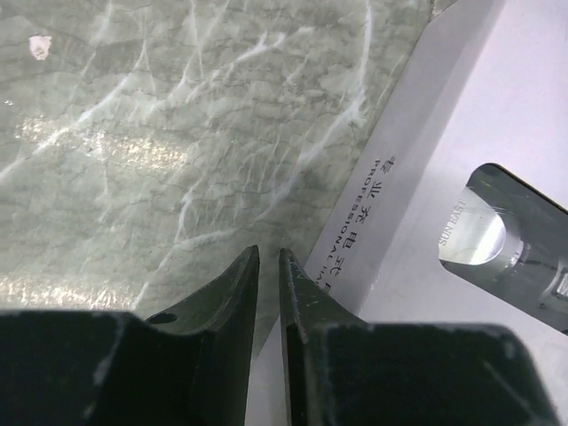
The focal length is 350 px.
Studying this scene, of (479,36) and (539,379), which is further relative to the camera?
(479,36)

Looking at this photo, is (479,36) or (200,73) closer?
(479,36)

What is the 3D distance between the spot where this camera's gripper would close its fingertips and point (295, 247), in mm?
33

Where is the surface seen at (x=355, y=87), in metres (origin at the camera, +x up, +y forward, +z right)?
(0.066, 0.179, 0.038)

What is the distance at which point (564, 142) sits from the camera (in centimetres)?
13.4

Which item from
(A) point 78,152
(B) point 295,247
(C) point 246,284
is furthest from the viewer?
(B) point 295,247

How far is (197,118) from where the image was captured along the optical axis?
0.162 meters

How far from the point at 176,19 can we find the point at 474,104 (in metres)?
0.131

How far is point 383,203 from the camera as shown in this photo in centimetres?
13.7

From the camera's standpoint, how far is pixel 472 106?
0.406 feet

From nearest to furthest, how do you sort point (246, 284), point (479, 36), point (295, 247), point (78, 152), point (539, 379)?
point (539, 379) < point (246, 284) < point (479, 36) < point (78, 152) < point (295, 247)

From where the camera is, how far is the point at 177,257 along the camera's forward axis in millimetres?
166

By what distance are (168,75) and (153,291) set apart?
10.1 centimetres

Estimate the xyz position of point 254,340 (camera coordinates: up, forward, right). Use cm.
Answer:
(-6.5, 17.9, -1.5)

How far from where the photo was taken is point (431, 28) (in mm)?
169

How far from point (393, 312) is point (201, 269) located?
3.62 inches

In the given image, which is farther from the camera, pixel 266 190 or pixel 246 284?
pixel 266 190

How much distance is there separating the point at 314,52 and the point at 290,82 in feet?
0.064

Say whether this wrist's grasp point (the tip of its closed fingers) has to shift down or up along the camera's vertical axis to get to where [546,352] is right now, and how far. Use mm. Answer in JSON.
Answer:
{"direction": "down", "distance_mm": 41}

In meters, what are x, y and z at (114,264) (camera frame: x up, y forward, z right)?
(-0.023, 0.160, -0.078)

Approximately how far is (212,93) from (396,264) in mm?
112

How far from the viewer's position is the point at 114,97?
0.153 metres

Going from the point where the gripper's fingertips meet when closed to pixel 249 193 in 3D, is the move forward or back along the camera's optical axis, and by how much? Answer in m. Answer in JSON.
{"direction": "forward", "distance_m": 0.022}

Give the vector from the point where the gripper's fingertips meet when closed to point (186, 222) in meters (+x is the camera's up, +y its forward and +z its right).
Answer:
(0.014, 0.016, -0.040)

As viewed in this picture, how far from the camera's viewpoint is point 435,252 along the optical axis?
0.127 metres

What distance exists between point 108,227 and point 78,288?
3.1 centimetres

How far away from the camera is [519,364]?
0.105 feet
